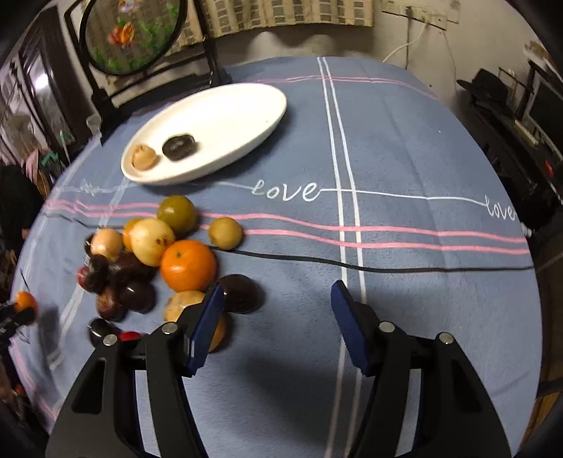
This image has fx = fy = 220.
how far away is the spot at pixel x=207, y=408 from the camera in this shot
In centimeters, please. Around 10.7cm
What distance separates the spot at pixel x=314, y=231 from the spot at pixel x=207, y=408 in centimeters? Around 16.1cm
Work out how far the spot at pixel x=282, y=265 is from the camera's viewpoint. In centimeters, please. Around 16.2cm
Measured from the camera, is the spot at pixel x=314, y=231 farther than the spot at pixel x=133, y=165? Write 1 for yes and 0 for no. 0
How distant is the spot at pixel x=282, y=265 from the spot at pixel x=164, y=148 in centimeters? Around 22.5cm
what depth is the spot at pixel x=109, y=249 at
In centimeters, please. Around 18.0cm
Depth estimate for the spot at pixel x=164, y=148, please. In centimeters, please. Around 24.8cm
